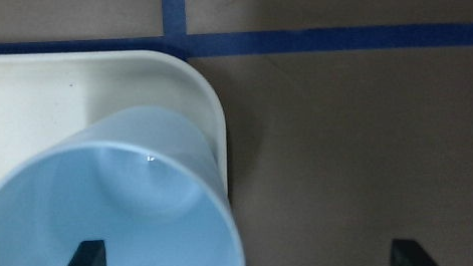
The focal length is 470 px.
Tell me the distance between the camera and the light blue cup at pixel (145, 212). Around 21.3 cm.
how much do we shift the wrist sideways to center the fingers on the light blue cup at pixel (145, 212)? Left 4.5 cm.
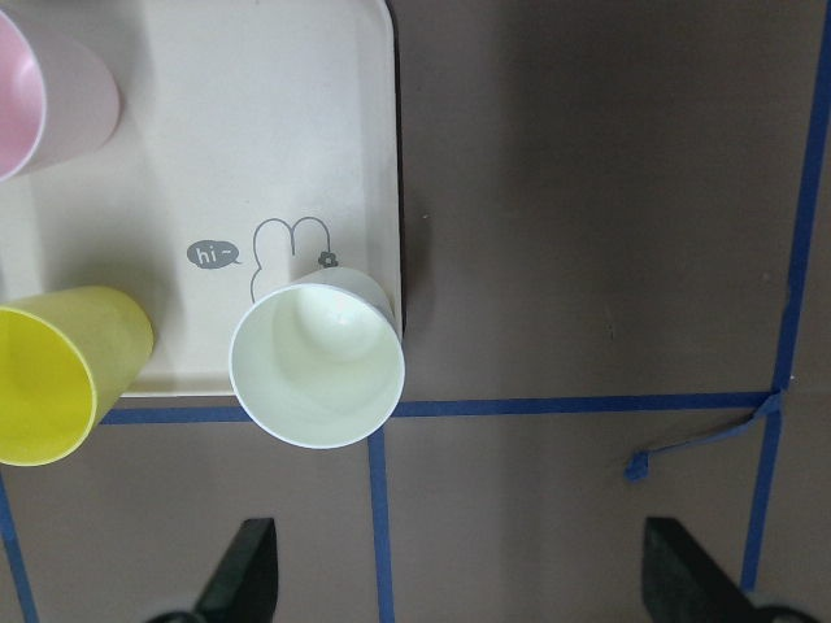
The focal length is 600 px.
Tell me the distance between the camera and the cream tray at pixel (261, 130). Around 31.2 cm.
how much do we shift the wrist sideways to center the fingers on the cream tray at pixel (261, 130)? Left 9.5 cm.
